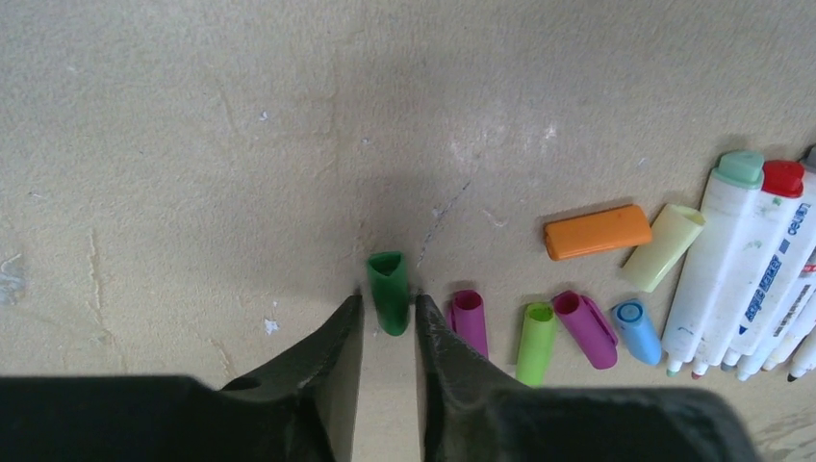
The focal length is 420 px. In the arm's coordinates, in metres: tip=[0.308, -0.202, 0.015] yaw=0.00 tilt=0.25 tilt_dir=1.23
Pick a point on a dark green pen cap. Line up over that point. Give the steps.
Dark green pen cap: at (386, 264)
Where the gripper would land: (393, 302)
Gap right in the picture ~ -0.002 m
Gap up in the picture ~ 0.018 m
Picture right, in the arm's axes = (cos(yaw), sin(yaw)) = (cos(0.00), sin(0.00)) = (1.000, 0.000)
Picture up, in the arm's axes = (-sin(yaw), cos(yaw)) = (0.000, 1.000)
Move = gap right * picture right + gap up * picture up = -0.002 * (1.000, 0.000) + 0.018 * (0.000, 1.000) = (-0.002, 0.018) m
Target = tip + move = (0.308, -0.202) + (-0.002, 0.018) = (0.306, -0.184) m
Length of the move = sqrt((-0.002)**2 + 0.018**2) = 0.018 m
Lined up before the move (within 0.02 m)? 0.018 < 0.02, so yes
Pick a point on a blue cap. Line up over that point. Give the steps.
Blue cap: at (633, 321)
Where the gripper would land: (393, 302)
Gap right in the picture ~ 0.090 m
Gap up in the picture ~ -0.011 m
Picture right, in the arm's axes = (cos(yaw), sin(yaw)) = (cos(0.00), sin(0.00)) = (1.000, 0.000)
Picture up, in the arm's axes = (-sin(yaw), cos(yaw)) = (0.000, 1.000)
Move = gap right * picture right + gap up * picture up = 0.090 * (1.000, 0.000) + (-0.011) * (0.000, 1.000) = (0.090, -0.011) m
Target = tip + move = (0.308, -0.202) + (0.090, -0.011) = (0.398, -0.213) m
Length of the move = sqrt(0.090**2 + (-0.011)**2) = 0.091 m
Lined up before the move (within 0.02 m)? 0.091 >= 0.02, so no
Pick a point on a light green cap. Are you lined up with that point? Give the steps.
Light green cap: at (738, 170)
Where the gripper would land: (393, 302)
Gap right in the picture ~ 0.101 m
Gap up in the picture ~ 0.052 m
Picture right, in the arm's axes = (cos(yaw), sin(yaw)) = (cos(0.00), sin(0.00)) = (1.000, 0.000)
Picture up, in the arm's axes = (-sin(yaw), cos(yaw)) = (0.000, 1.000)
Move = gap right * picture right + gap up * picture up = 0.101 * (1.000, 0.000) + 0.052 * (0.000, 1.000) = (0.101, 0.052) m
Target = tip + move = (0.308, -0.202) + (0.101, 0.052) = (0.409, -0.150) m
Length of the move = sqrt(0.101**2 + 0.052**2) = 0.114 m
Lined up (within 0.02 m)? 0.114 >= 0.02, so no
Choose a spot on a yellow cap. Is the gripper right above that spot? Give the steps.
Yellow cap: at (678, 223)
Where the gripper would land: (393, 302)
Gap right in the picture ~ 0.091 m
Gap up in the picture ~ 0.034 m
Picture right, in the arm's axes = (cos(yaw), sin(yaw)) = (cos(0.00), sin(0.00)) = (1.000, 0.000)
Picture up, in the arm's axes = (-sin(yaw), cos(yaw)) = (0.000, 1.000)
Move = gap right * picture right + gap up * picture up = 0.091 * (1.000, 0.000) + 0.034 * (0.000, 1.000) = (0.091, 0.034) m
Target = tip + move = (0.308, -0.202) + (0.091, 0.034) = (0.399, -0.168) m
Length of the move = sqrt(0.091**2 + 0.034**2) = 0.097 m
Lined up (within 0.02 m)? 0.097 >= 0.02, so no
